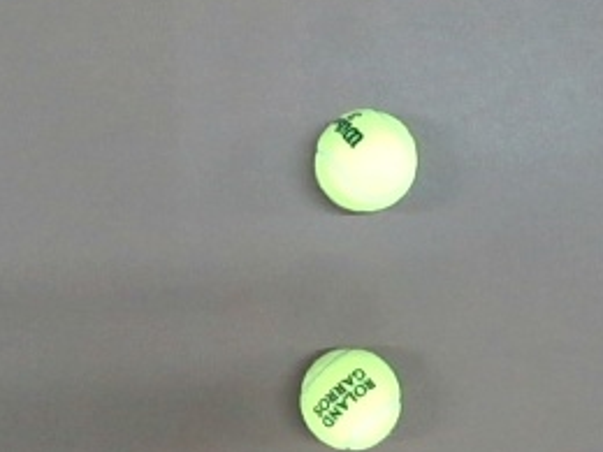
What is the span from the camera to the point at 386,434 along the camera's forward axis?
1.962ft

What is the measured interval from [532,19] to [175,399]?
0.368 meters

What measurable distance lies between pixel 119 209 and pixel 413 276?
213 millimetres

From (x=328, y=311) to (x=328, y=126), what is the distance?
13.1 cm

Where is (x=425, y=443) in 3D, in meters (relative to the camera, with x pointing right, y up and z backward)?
(0.089, -0.157, -0.644)

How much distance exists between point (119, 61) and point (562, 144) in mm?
316

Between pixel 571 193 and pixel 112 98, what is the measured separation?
0.330m

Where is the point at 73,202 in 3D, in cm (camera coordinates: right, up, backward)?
(-16.1, 1.6, -63.7)

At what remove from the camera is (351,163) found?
1.871ft

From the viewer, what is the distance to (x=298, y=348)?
2.105ft

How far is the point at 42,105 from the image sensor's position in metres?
0.633

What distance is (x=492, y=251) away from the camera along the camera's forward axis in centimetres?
63.3

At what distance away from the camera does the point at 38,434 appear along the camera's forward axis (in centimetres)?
64.9

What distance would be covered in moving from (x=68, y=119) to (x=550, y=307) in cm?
36.6

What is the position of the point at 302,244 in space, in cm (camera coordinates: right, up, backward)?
(0.1, -1.3, -63.6)

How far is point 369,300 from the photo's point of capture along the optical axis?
0.638 m

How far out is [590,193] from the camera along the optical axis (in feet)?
2.062

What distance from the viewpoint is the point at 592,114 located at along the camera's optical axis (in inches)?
24.60
